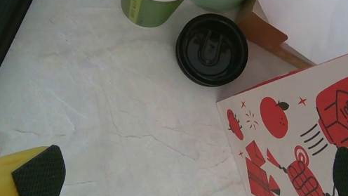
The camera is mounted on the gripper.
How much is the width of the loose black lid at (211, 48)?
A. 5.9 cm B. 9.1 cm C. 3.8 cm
B

